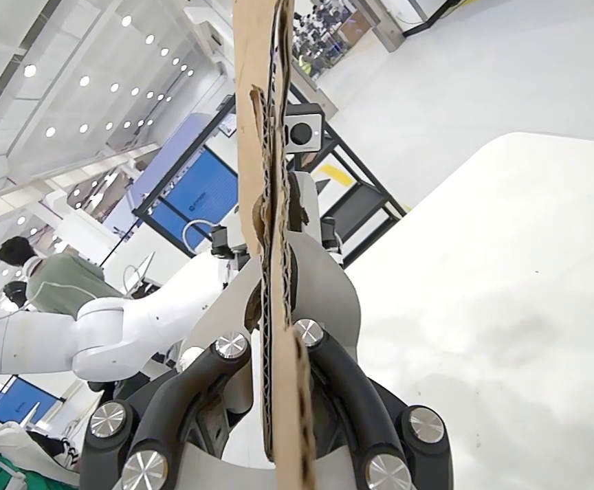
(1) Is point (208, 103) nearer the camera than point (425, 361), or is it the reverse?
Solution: Between point (425, 361) and point (208, 103), the nearer to the camera turns out to be point (425, 361).
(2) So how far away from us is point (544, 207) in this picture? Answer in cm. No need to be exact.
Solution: The scene depth at point (544, 207) is 42 centimeters.
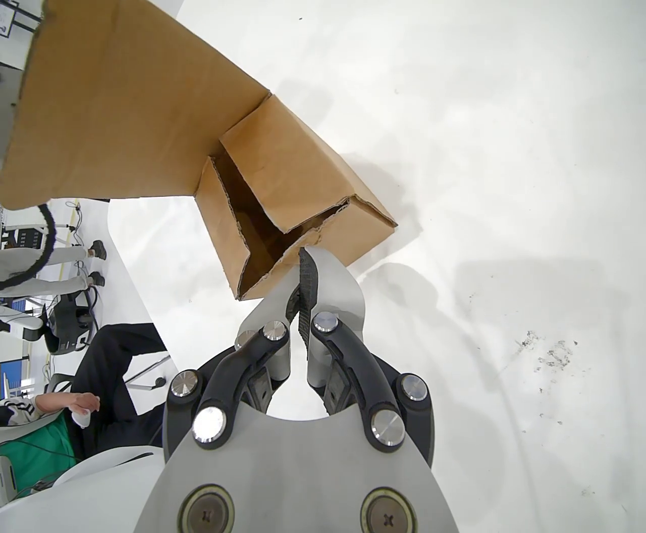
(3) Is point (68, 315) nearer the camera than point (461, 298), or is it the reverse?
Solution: Between point (461, 298) and point (68, 315), the nearer to the camera turns out to be point (461, 298).
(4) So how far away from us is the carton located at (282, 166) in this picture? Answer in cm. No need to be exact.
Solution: The scene depth at the carton located at (282, 166) is 12 centimeters.
